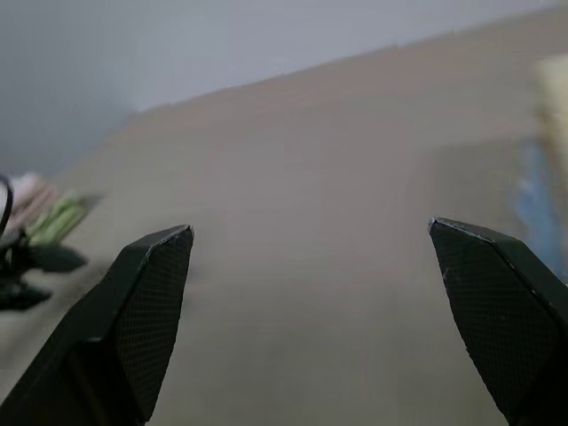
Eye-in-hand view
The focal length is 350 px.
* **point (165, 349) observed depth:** 77 mm.
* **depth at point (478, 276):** 78 mm.
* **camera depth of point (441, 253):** 96 mm.
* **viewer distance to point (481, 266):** 77 mm.
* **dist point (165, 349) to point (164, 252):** 21 mm.
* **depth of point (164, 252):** 80 mm.
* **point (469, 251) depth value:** 82 mm.
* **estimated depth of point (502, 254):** 71 mm.
